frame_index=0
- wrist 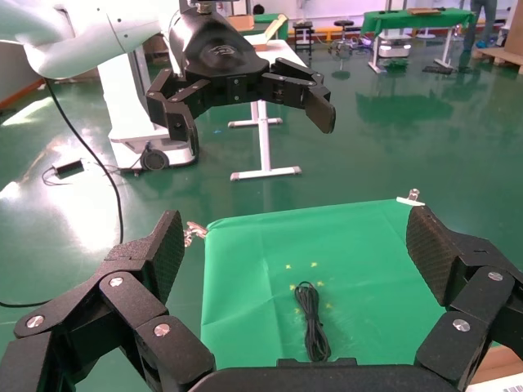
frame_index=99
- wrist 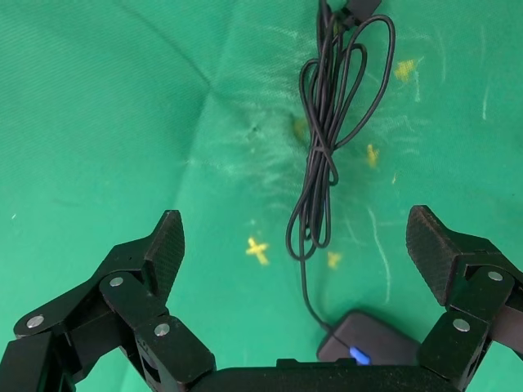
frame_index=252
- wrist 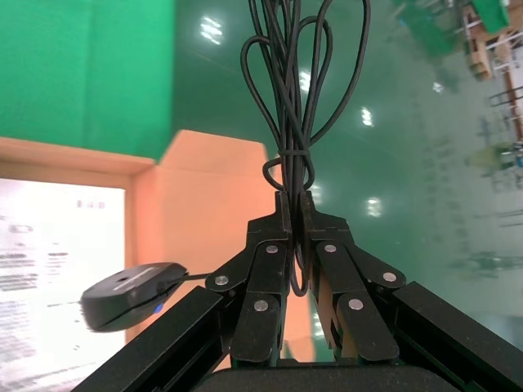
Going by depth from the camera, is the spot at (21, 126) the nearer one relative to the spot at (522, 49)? Yes
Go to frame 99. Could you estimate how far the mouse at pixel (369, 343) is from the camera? 27.8 centimetres
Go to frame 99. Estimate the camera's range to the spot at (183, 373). 7.0 centimetres
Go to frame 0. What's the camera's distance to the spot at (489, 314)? 8.3 centimetres
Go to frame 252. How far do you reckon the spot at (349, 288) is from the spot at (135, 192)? 38.3 centimetres
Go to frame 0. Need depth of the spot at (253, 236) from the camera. 87.0 centimetres
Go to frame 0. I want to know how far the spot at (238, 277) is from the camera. 75.8 centimetres
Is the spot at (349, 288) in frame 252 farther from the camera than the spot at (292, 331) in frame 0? No
